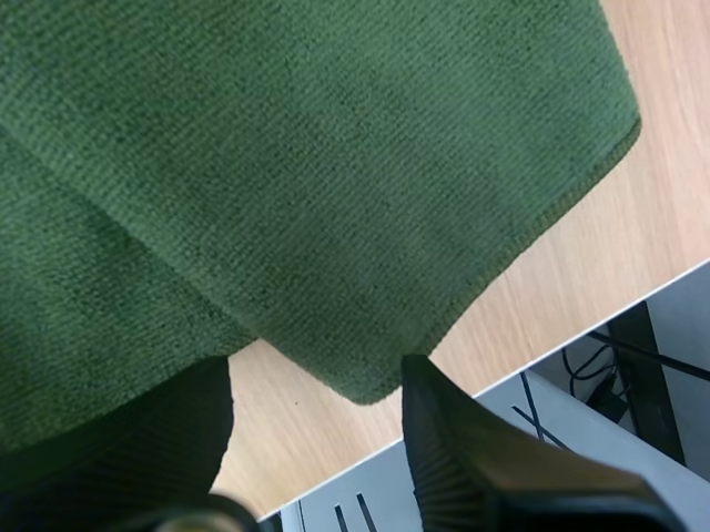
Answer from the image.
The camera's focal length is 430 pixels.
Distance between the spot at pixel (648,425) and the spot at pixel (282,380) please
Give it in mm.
1308
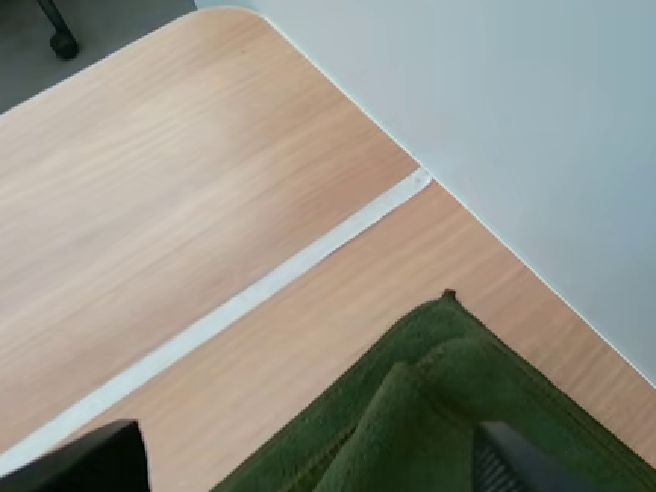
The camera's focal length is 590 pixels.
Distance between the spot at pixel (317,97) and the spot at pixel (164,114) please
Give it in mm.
95
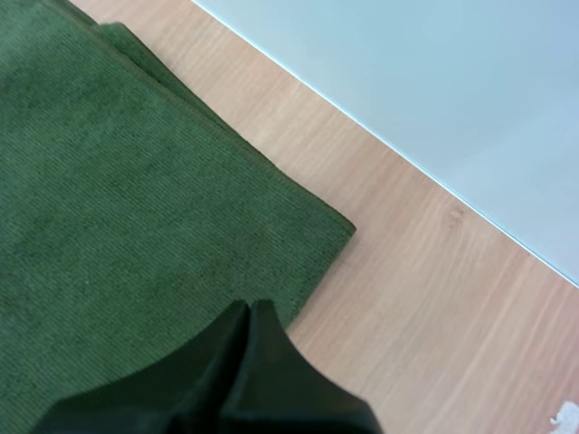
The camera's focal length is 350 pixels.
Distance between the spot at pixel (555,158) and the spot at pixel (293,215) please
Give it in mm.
182
